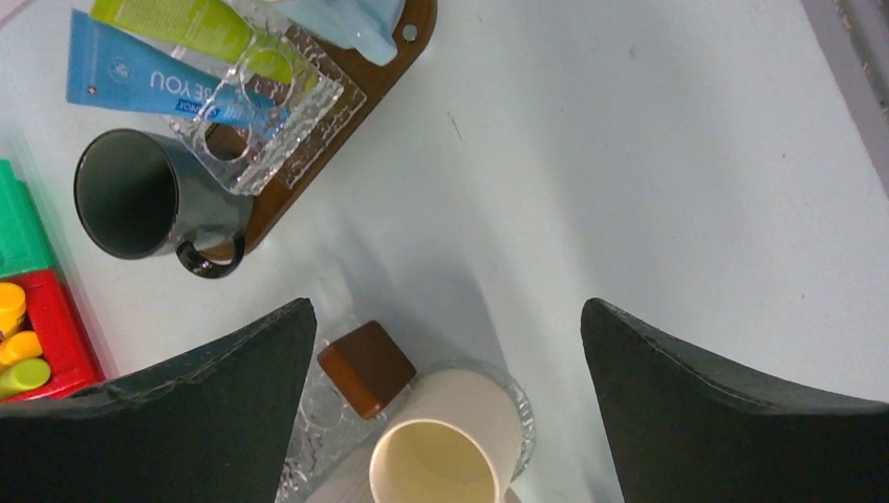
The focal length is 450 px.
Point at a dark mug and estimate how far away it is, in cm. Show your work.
Position in the image: (155, 209)
Edge pixels: (150, 255), (177, 141)
Size in pixels = sqrt((177 - 150)^2 + (255 - 141)^2) = 117 px
Physical size: about 8.6 cm
Distance from the camera = focal length * physical size / size in pixels = 450 * 8.6 / 117 = 33.1 cm
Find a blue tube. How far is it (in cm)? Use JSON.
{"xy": [125, 78], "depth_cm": 24.9}
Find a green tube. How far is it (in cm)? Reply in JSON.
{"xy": [201, 25], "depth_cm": 26.3}
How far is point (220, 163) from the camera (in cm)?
29.6
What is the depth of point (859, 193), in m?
0.292
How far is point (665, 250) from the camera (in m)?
0.326
